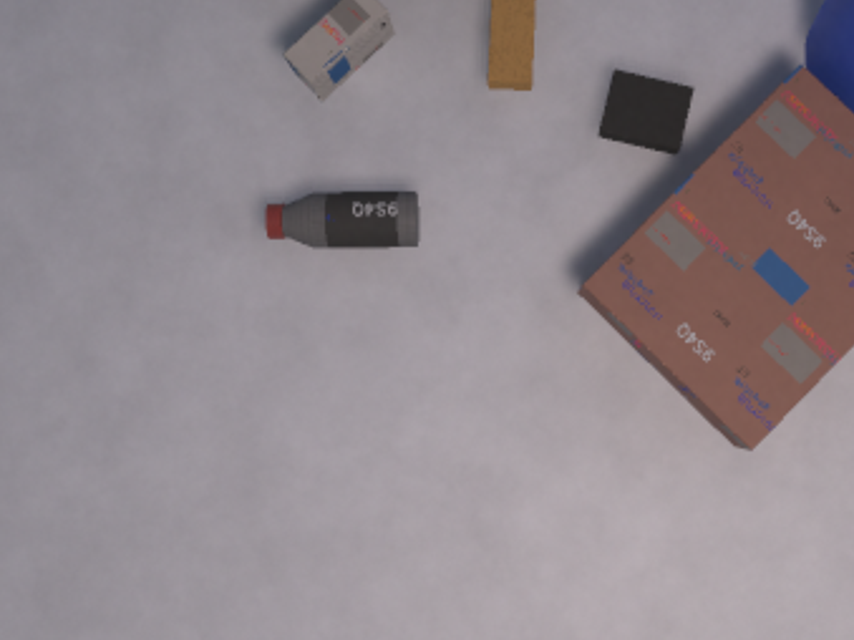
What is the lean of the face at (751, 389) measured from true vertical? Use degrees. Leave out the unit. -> 90
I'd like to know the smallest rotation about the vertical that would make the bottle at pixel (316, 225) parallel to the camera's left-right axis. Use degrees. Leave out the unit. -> 1
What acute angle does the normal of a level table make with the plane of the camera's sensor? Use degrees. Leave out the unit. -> 85
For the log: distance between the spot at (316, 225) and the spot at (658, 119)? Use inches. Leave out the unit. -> 11.8
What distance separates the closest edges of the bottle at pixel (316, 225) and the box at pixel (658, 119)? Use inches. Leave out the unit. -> 6.4
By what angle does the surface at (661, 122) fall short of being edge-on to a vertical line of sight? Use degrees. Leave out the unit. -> 90
